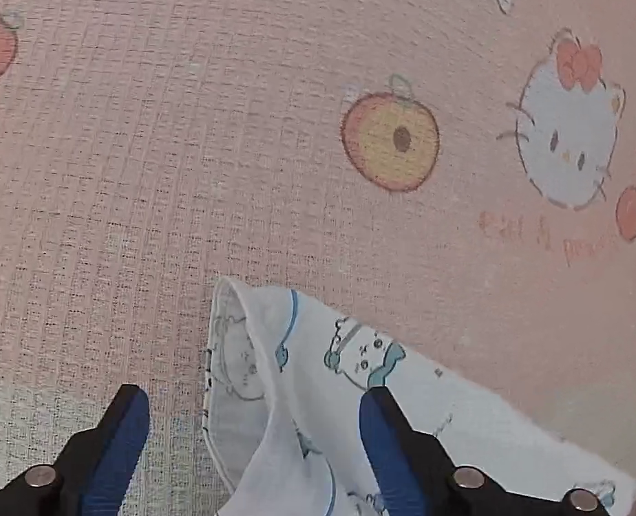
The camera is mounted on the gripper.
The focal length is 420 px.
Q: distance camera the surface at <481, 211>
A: 29.1 cm
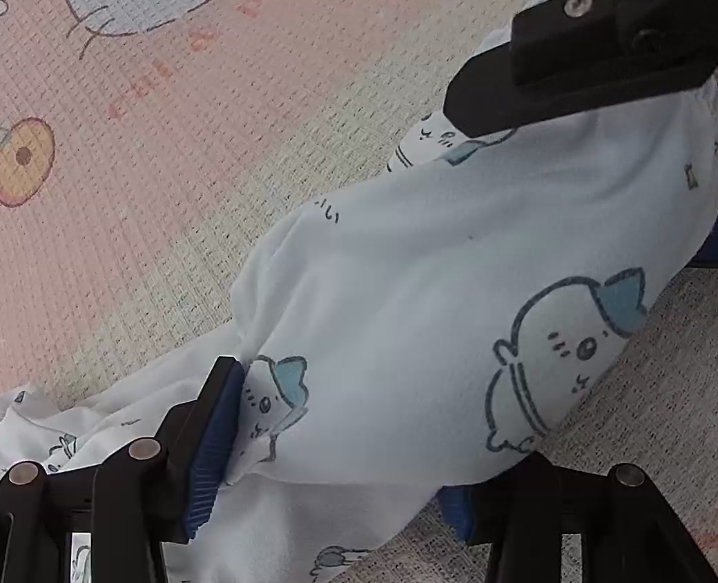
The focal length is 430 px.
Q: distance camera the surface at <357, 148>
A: 21.1 cm
